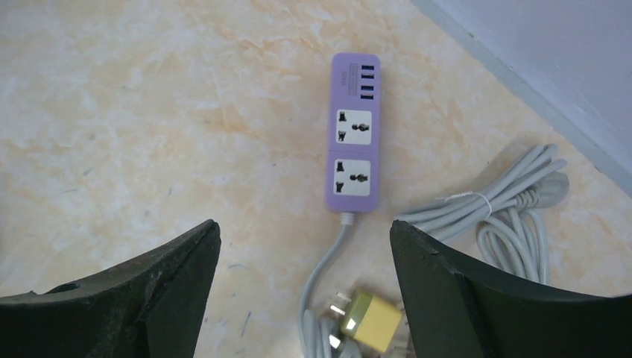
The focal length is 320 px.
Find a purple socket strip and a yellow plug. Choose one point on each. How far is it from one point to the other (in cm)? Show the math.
Purple socket strip: at (352, 186), depth ≈ 30.3 cm
Yellow plug: at (370, 324), depth ≈ 28.6 cm
Gap in the image plane ≈ 12.3 cm
Depth gap = 30.3 - 28.6 = 1.7 cm
Total distance = √(gap in the image plane² + depth gap²) = √(12.3² + 1.7²) = 12.4 cm
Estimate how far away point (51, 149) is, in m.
0.339
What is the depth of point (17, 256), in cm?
32.0
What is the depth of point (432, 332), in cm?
10.0
